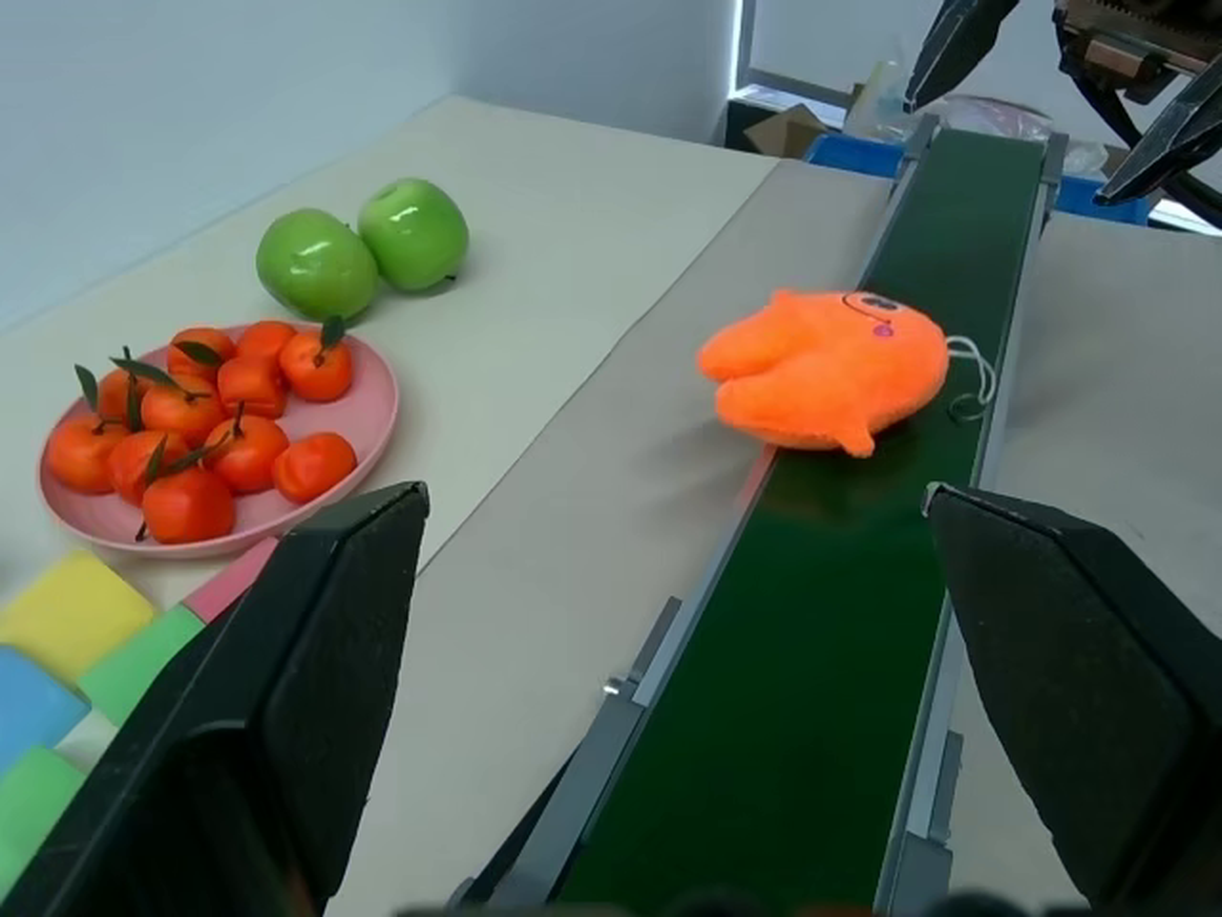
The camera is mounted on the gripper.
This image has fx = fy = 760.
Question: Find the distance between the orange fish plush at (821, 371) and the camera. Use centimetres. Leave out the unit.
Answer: 30.8

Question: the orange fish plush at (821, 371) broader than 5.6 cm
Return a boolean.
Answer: true

